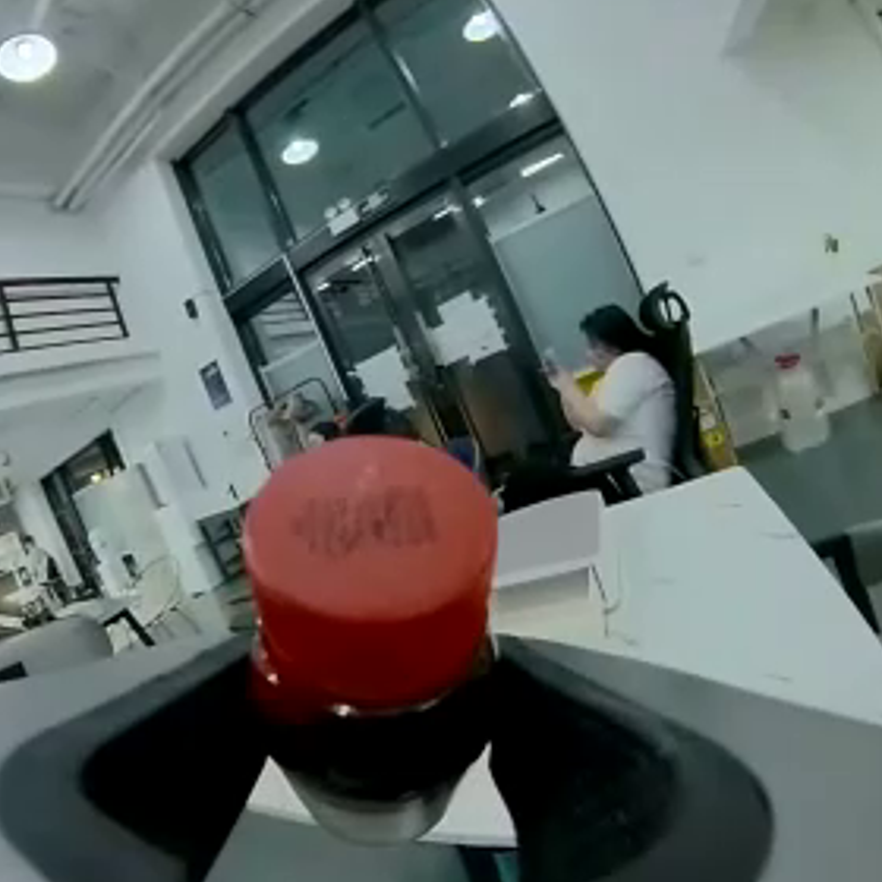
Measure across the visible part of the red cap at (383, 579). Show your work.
Actual size: about 5.3 cm
Opposite edges: (250, 579), (492, 579)
Size in the image = 492 - 250 = 242 px
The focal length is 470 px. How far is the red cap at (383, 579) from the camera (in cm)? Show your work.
Depth = focal length * actual size / size in the image = 470 * 5.3 / 242 = 10.3 cm
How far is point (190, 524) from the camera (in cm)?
453.7
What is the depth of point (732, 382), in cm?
244.3
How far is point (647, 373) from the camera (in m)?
1.48
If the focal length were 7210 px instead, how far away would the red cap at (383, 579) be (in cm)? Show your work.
Depth = focal length * actual size / size in the image = 7210 * 5.3 / 242 = 157.9 cm
